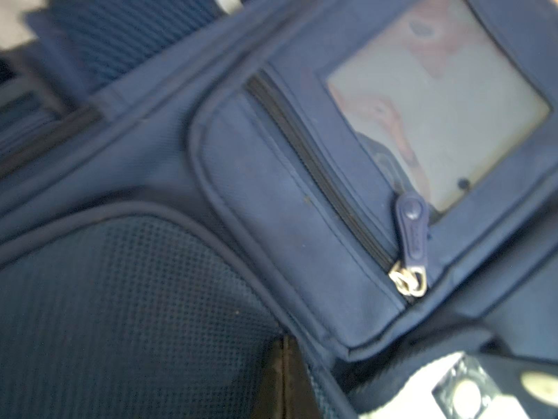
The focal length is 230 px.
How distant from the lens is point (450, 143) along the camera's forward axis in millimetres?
116

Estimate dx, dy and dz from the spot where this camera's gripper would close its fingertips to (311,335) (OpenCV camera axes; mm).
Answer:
(13, -1, 9)

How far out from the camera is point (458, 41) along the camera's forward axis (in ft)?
0.42

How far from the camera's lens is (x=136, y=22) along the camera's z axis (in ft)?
0.32

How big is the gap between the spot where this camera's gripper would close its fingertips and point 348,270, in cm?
4.2

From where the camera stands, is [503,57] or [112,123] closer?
[112,123]

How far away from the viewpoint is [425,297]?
10.3 centimetres

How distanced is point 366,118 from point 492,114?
7.2cm

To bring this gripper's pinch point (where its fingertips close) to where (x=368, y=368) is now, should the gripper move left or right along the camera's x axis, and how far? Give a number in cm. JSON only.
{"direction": "right", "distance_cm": 4.0}

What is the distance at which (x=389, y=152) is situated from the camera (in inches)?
4.37

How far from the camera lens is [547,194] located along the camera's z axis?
0.11m

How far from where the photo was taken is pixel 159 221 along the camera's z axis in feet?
0.27

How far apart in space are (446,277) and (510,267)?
3.2 cm

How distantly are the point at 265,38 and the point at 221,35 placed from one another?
0.02 metres

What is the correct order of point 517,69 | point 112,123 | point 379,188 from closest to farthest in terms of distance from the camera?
point 112,123, point 379,188, point 517,69

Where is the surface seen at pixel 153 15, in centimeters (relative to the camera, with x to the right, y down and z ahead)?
(-5.1, -7.4, 9.9)

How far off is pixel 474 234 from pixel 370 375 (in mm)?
78

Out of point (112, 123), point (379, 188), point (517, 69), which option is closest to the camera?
point (112, 123)

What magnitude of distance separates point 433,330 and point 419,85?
4.39 inches

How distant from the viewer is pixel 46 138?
0.267 ft

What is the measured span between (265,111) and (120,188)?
0.206 ft

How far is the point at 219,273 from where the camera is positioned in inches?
3.46

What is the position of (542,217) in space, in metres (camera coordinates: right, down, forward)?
(0.132, 0.004, 0.115)

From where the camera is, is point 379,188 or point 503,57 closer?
point 379,188

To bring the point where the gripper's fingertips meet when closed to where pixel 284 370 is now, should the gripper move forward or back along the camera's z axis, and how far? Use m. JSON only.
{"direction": "back", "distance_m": 0.020}

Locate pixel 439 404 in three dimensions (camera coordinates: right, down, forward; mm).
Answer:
(73, 83, 103)

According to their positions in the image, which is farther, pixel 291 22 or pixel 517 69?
pixel 517 69
